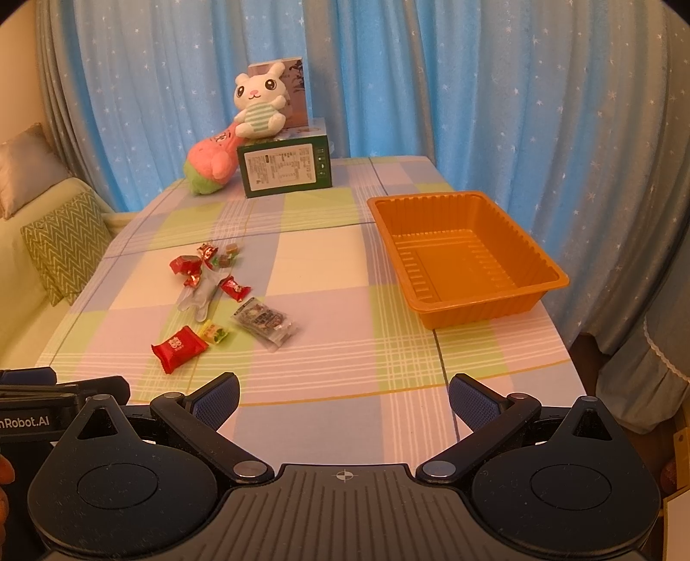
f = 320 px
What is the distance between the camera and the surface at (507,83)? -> 679 mm
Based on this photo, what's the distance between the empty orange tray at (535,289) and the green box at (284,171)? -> 573 mm
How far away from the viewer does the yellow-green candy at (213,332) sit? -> 392 mm
